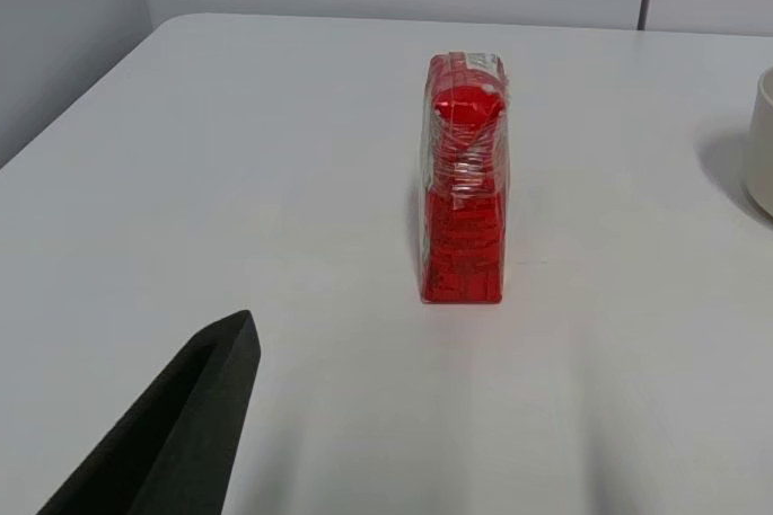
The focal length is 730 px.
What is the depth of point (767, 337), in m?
0.293
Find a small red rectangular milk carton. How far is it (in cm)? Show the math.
Position in the image: (463, 126)
Edges: (462, 303), (466, 54)
Apparent size = sqrt((466 - 462)**2 + (303 - 54)**2) = 249 px
True size ~ 9.5 cm
Distance = focal length * true size / apparent size = 730 * 9.5 / 249 = 27.9 cm
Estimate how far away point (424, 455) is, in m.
0.240
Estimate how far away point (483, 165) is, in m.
0.262
